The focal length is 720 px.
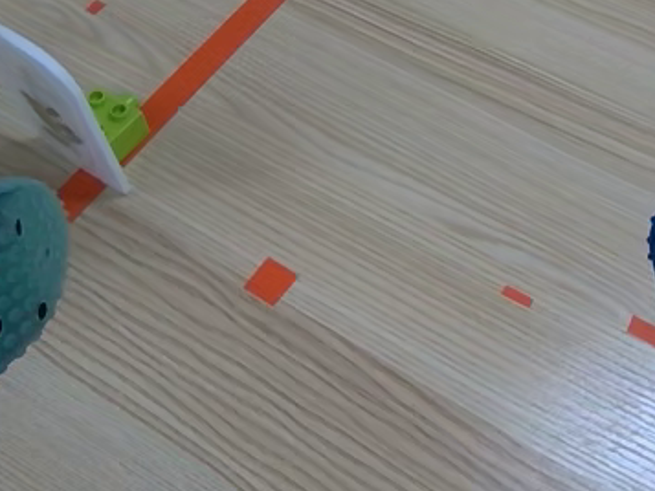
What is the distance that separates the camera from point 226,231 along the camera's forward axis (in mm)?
373

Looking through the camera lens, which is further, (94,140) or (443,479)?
(94,140)

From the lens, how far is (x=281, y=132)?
15.59 inches

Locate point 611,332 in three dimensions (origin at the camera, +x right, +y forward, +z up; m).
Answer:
(0.136, 0.334, -0.042)

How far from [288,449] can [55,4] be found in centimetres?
30.3

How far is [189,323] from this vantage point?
353mm

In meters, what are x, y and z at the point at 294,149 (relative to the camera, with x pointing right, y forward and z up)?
(-0.017, 0.391, 0.052)

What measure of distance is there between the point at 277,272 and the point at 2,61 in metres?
0.16

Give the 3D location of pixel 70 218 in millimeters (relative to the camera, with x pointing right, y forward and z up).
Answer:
(-128, 380, 14)

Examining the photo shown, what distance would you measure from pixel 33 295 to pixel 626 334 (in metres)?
0.29

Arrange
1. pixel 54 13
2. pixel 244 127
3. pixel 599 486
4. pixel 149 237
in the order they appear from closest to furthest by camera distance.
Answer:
1. pixel 599 486
2. pixel 149 237
3. pixel 244 127
4. pixel 54 13

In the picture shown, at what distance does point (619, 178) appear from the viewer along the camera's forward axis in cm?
36.9

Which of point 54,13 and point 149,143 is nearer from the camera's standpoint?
point 149,143

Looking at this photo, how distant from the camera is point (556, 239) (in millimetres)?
357

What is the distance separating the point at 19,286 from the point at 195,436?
0.24 meters

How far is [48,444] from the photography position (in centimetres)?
33.4

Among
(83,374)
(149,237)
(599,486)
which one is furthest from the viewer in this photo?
(149,237)

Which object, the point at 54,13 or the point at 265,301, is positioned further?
the point at 54,13

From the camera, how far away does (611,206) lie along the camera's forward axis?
0.36 meters

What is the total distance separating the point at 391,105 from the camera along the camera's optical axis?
0.40 metres

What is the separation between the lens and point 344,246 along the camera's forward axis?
36.4 cm

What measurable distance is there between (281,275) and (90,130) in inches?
4.38

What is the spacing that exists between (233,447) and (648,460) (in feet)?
0.60
